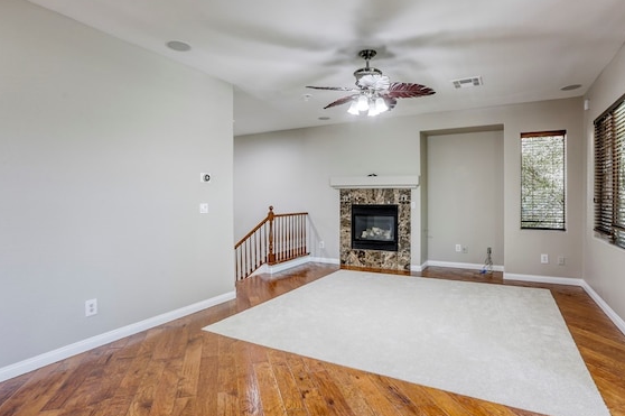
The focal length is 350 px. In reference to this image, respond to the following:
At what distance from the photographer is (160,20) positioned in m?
2.80

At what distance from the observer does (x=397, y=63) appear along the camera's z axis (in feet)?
11.7

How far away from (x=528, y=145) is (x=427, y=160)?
161 cm

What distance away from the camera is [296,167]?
22.8ft

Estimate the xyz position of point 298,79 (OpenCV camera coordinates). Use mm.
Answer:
(-156, -1485, 4044)

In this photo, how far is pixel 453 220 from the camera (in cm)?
602

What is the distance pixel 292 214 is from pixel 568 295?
435cm

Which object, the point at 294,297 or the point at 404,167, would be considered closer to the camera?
the point at 294,297

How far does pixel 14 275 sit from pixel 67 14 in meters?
1.97

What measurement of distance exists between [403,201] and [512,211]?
5.38 ft

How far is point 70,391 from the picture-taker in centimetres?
233

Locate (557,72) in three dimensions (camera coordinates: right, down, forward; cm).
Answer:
(270, -150, 376)

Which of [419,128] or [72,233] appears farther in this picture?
[419,128]

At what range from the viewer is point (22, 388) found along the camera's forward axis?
2381mm

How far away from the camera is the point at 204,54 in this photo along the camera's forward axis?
341 centimetres

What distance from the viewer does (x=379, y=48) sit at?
3208mm

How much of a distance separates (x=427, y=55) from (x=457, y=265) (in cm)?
387

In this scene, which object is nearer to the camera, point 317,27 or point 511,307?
point 317,27

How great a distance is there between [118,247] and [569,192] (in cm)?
551

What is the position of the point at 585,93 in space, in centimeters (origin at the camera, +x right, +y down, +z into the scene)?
(360, -151, 448)

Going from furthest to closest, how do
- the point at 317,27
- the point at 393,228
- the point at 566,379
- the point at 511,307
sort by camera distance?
the point at 393,228 > the point at 511,307 > the point at 317,27 > the point at 566,379

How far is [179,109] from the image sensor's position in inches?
146

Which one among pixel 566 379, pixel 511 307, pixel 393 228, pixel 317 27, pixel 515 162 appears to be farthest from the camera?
pixel 393 228
